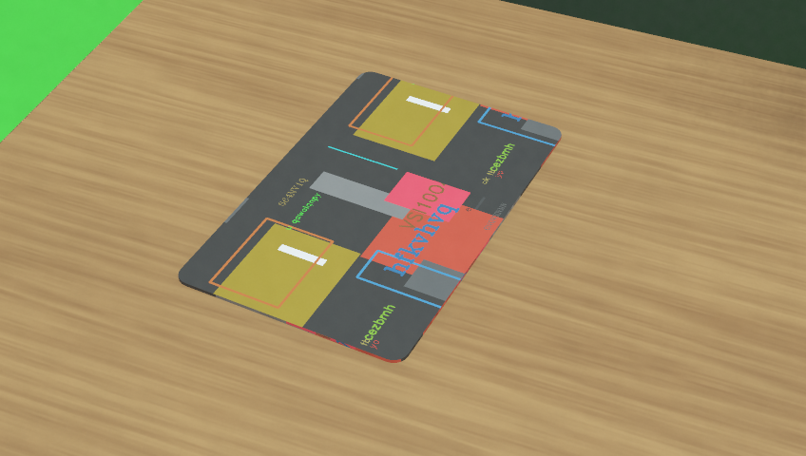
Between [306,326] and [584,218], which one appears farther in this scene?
[584,218]

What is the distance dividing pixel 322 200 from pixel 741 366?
99 millimetres

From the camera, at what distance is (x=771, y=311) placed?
1.011ft

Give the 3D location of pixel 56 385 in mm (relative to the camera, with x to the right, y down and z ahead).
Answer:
(-68, 31, 291)

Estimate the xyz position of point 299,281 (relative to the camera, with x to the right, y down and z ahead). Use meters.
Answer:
(-0.022, 0.011, 0.312)

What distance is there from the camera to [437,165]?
34.2 cm

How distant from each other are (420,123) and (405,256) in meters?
0.047

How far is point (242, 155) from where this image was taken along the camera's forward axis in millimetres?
346

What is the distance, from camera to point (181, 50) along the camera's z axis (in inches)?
14.86

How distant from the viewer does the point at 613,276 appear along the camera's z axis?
1.035ft

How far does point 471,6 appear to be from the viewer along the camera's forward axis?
0.394m

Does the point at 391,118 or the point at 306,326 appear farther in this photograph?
the point at 391,118

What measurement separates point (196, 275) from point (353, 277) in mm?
33

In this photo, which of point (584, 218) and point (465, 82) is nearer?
point (584, 218)

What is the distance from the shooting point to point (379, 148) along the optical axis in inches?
13.64

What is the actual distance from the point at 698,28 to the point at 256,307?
0.921 ft

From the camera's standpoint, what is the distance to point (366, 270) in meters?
0.315

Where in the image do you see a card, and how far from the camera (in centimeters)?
(374, 215), 32.9 centimeters
